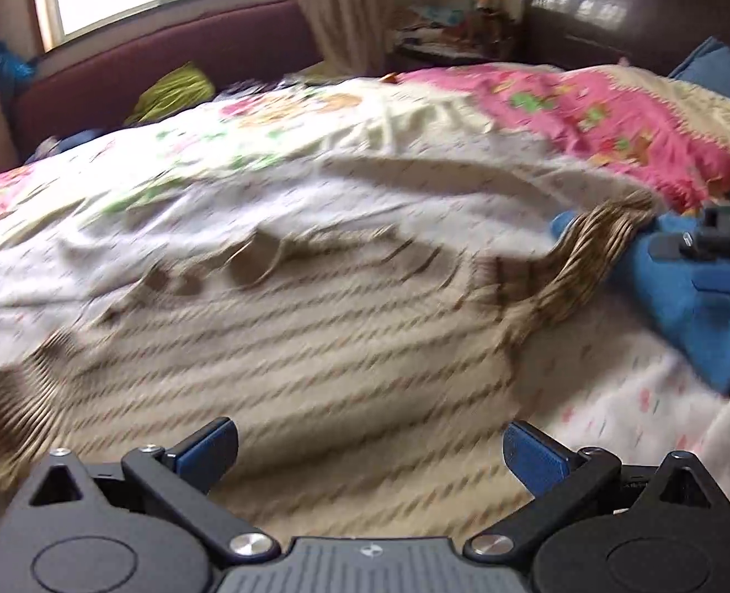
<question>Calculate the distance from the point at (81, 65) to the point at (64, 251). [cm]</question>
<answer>178.9</answer>
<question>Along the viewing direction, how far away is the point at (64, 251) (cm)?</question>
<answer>45.3</answer>
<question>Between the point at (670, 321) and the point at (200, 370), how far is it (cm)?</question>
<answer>38.1</answer>
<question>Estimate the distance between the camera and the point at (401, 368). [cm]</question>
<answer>27.9</answer>
